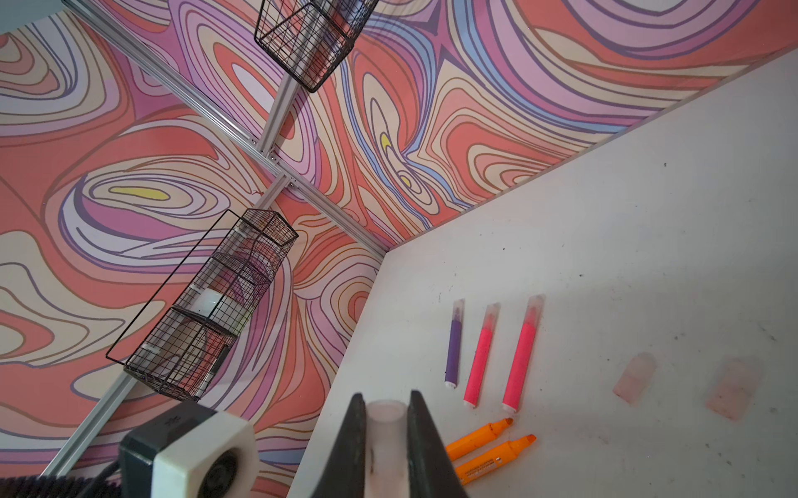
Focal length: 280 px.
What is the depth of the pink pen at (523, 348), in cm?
31.7
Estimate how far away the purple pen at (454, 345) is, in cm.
43.6
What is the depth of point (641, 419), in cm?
22.8
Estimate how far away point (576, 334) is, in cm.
30.4
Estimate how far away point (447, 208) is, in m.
0.705
